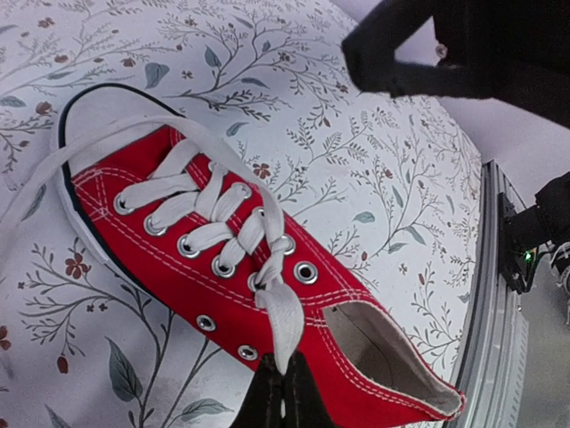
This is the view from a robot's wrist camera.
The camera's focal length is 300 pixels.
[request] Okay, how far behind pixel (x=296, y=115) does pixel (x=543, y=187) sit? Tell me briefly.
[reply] Roughly 2.7 in farther from the camera.
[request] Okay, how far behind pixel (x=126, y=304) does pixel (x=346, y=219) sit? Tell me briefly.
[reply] Roughly 3.9 in farther from the camera.
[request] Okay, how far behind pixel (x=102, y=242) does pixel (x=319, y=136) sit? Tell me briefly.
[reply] Roughly 5.9 in farther from the camera.
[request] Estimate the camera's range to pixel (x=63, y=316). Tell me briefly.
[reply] About 4.5 in.
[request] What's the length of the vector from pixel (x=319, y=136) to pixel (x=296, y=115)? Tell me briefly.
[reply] The distance is about 1.1 in.
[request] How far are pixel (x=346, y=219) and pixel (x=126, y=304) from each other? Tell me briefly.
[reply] Around 6.5 in, point to point.
